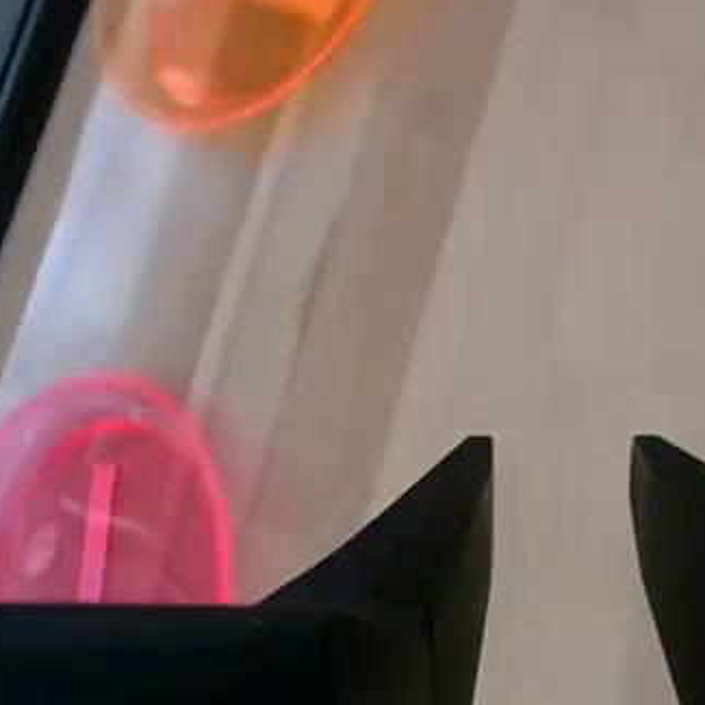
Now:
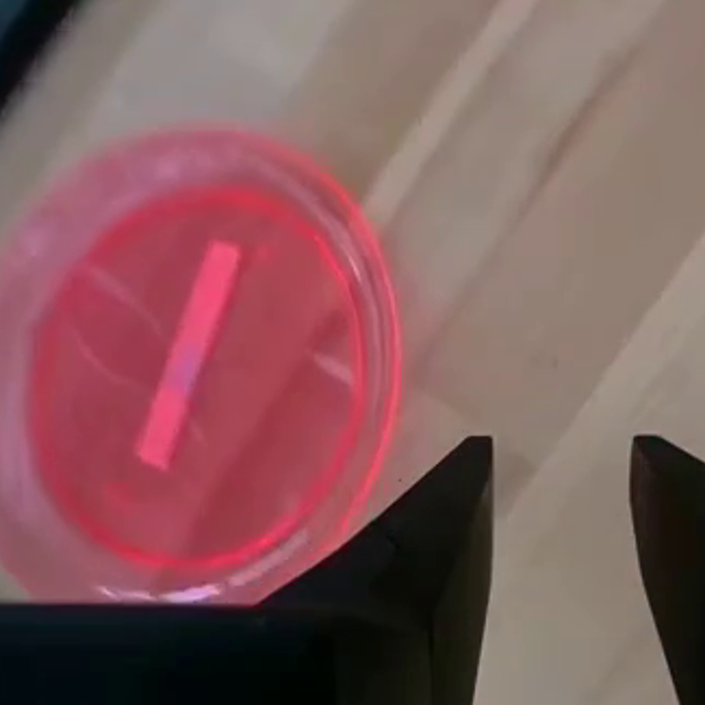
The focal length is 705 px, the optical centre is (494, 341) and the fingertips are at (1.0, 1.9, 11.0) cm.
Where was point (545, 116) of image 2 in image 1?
[293, 285]
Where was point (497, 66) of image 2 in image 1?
[252, 269]
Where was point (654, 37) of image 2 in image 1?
[349, 204]
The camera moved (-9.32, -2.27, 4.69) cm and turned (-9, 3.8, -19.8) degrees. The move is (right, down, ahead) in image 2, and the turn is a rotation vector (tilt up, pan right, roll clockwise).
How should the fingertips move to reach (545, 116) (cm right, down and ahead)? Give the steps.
Same point in image 1: (293, 285)
Lens distortion: small
Corrected for the turn = (293, 285) rotated by (9, -3.8, 19.8) degrees = (287, 93)
Shift in x = 287 - 545 = -258 px
Pixels from centre = 287 - 494 = -207 px
Depth = (focal length × move right - pixels from centre × move ahead) / shift = (705 × (-9.32) - (-207) × 4.69) / (-258) = (-6570.6 - (-970.83)) / (-258) = -5599.77 / (-258) = 21.7 cm
Right of the camera = (x - centre x) × depth / focal length = (545 - 494) × 21.7 / 705 = 1.6 cm
Down from the camera = (y - centre y) × depth / focal length = (116 - 341) × 21.7 / 705 = -6.9 cm
From the fingertips = (right, down, depth) - fingertips = (1.6, -6.9, 21.7) - (1.0, 1.9, 11.0) = (0.6, -8.8, 10.7) cm
Would the fingertips close on that exact spot? no
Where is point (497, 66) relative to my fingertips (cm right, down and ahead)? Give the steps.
Same point in image 1: (252, 269)
Lens distortion: small
Corrected for the turn = (252, 269) rotated by (9, -3.8, 19.8) degrees = (250, 61)
Shift in x = 250 - 497 = -247 px
Pixels from centre = 250 - 494 = -244 px
Depth = (focal length × move right - pixels from centre × move ahead) / shift = (705 × (-9.32) - (-244) × 4.69) / (-247) = (-6570.6 - (-1144.36)) / (-247) = -5426.24 / (-247) = 22.0 cm
Right of the camera = (x - centre x) × depth / focal length = (497 - 494) × 22.0 / 705 = 0.1 cm
Down from the camera = (y - centre y) × depth / focal length = (66 - 341) × 22.0 / 705 = -8.6 cm
From the fingertips = (right, down, depth) - fingertips = (0.1, -8.6, 22.0) - (1.0, 1.9, 11.0) = (-0.9, -10.5, 11.0) cm
Would the fingertips close on that exact spot? no
